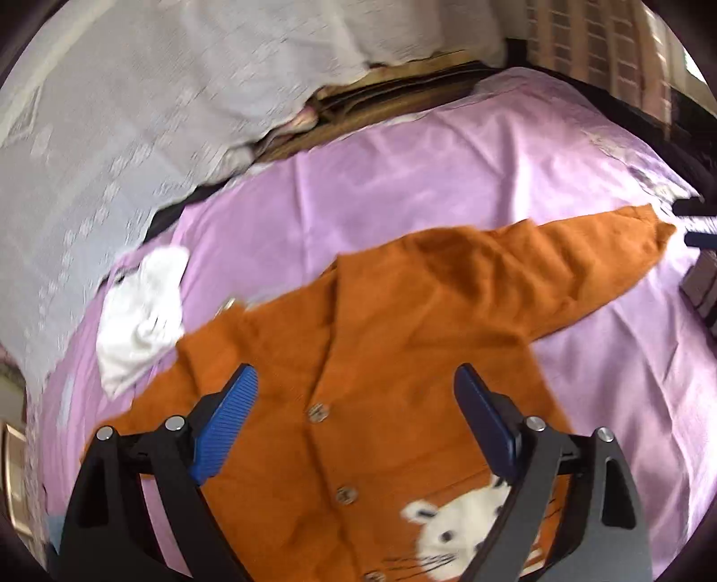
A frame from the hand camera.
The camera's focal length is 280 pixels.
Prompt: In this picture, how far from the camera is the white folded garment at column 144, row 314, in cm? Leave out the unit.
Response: 29.9

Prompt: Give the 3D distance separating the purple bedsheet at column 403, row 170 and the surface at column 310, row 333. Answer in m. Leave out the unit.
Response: 0.250

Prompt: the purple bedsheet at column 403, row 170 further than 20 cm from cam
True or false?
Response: true

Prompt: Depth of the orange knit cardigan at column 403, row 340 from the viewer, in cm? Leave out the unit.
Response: 19.6

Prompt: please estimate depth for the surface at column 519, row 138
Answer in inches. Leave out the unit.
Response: 12.0

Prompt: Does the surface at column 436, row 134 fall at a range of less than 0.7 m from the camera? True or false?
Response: true

